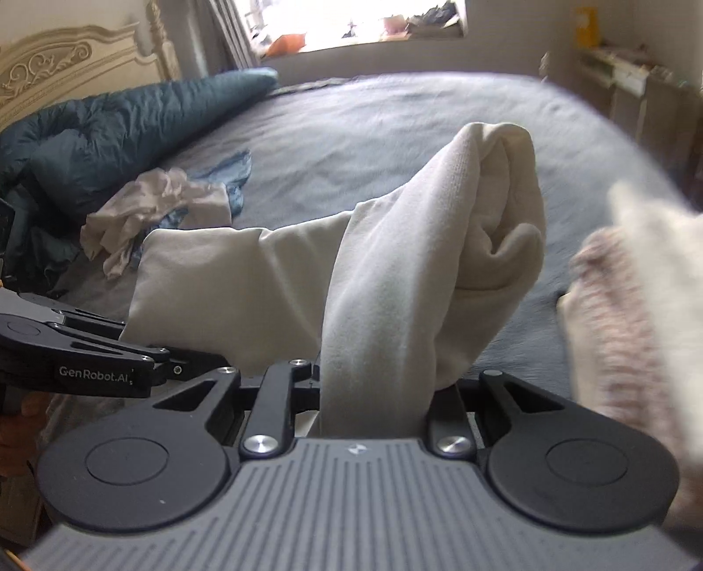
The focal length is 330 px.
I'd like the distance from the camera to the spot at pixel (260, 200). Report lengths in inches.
Roughly 26.0 in.
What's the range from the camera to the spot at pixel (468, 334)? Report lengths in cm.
Roughly 8.7 cm.
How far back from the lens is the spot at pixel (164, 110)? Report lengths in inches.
Roughly 35.1 in.
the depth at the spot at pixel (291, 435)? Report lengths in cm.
Roughly 6.2 cm.
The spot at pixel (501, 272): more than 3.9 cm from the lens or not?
Yes.
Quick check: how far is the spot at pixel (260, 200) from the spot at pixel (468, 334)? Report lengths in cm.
Roughly 64.8 cm.
